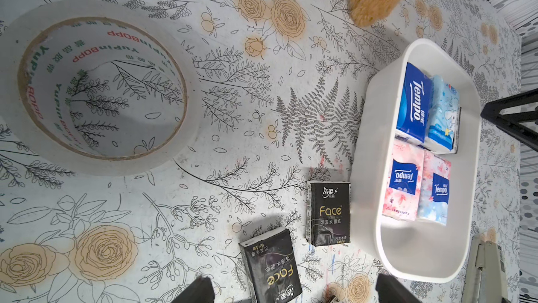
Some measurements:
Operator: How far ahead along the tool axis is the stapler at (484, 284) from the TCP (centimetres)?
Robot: 16.6
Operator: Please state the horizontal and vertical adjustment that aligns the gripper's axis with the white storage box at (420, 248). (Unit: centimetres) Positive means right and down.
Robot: [+18.4, +13.4]
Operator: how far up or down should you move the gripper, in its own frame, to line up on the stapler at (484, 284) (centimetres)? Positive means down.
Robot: +23.5
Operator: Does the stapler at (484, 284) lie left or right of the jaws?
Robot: right
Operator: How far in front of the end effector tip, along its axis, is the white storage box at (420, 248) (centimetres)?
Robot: 14.7
